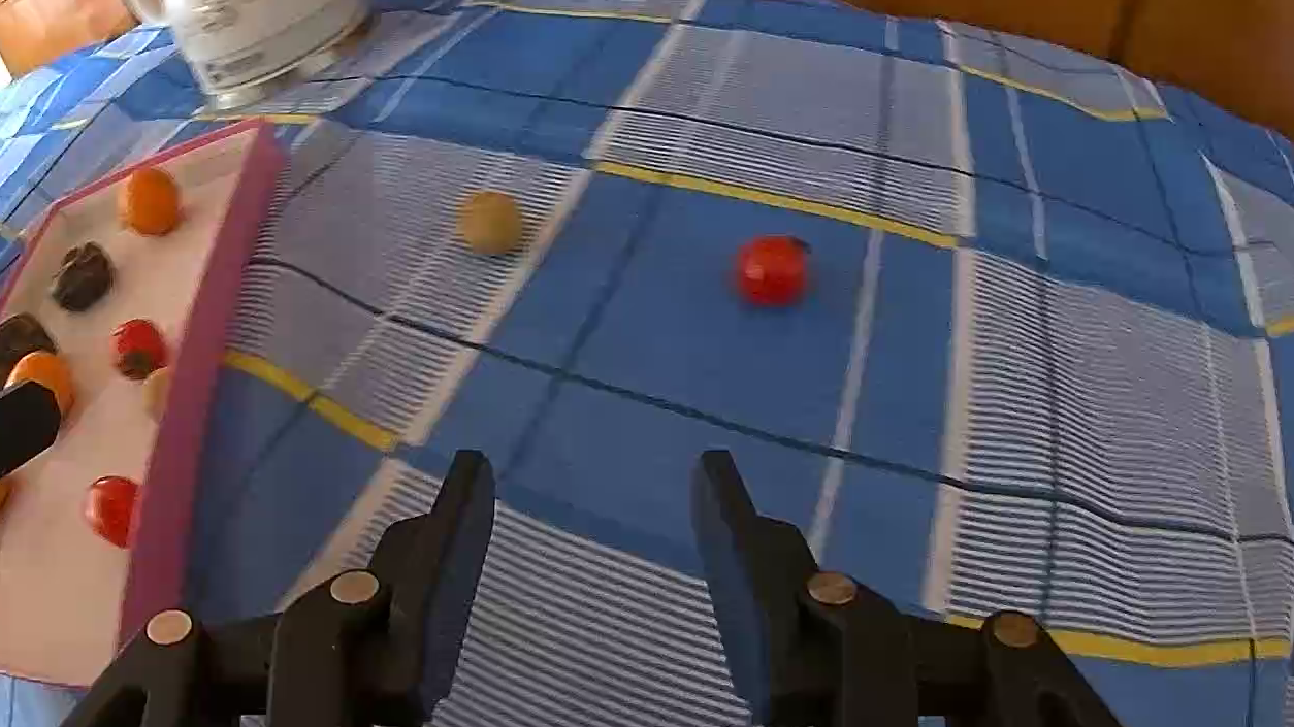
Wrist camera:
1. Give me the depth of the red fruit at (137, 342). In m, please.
0.217 m
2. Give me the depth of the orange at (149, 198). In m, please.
0.283 m
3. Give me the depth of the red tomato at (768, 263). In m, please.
0.216 m
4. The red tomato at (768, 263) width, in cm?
2.6 cm
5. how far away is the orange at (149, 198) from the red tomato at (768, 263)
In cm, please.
31.4 cm
